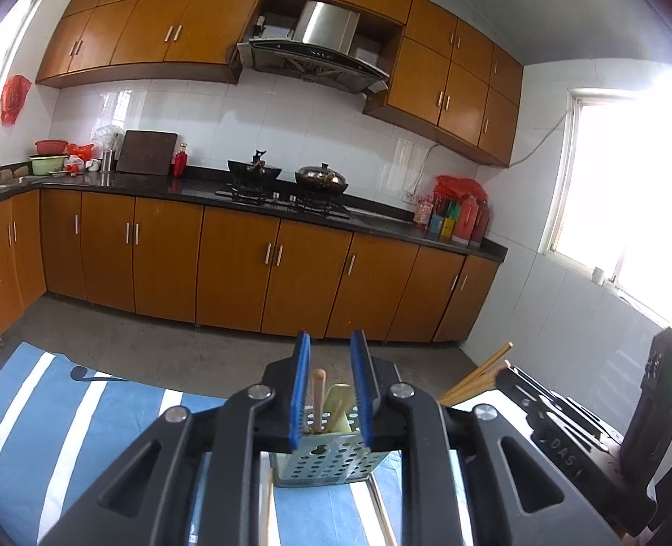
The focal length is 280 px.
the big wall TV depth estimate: no big wall TV visible
